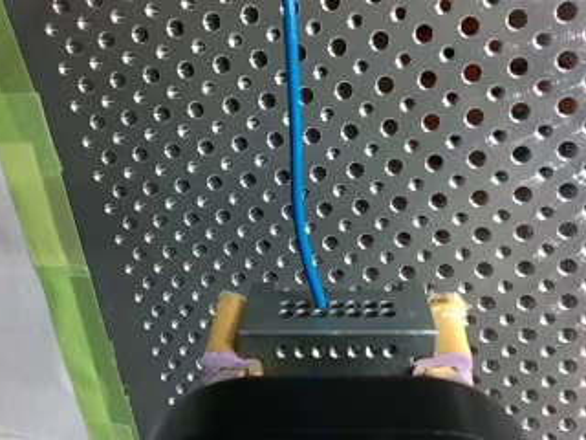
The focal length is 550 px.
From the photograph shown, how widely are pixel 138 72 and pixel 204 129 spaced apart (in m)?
0.04

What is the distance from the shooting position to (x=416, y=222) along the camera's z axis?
0.936ft

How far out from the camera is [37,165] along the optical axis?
33.8 cm

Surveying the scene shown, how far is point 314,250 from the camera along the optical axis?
30.7 centimetres

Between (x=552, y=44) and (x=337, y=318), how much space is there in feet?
0.61

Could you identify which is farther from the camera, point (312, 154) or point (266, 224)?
point (266, 224)

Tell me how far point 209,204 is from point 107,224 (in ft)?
0.23

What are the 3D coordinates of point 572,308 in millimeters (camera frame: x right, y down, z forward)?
(145, 46, 277)

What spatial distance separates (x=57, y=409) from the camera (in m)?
0.42

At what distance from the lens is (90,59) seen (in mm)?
302

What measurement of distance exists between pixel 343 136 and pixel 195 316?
0.15 metres

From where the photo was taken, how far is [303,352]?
11.3 centimetres

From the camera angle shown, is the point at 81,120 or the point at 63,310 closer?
the point at 81,120

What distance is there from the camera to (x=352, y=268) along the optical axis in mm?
304

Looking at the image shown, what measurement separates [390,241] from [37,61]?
0.21 metres

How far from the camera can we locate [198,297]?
34.4 centimetres

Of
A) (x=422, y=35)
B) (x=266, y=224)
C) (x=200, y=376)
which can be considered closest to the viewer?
(x=422, y=35)

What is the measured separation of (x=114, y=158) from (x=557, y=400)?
0.937 feet

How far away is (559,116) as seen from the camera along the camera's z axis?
245mm

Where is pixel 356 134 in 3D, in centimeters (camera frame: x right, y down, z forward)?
(3.2, -4.3, 27.9)

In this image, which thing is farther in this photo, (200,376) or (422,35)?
(200,376)

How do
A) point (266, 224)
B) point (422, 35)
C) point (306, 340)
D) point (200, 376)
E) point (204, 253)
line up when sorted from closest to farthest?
point (306, 340) < point (422, 35) < point (266, 224) < point (204, 253) < point (200, 376)

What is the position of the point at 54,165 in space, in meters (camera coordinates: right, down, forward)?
(-0.139, -0.031, 0.335)
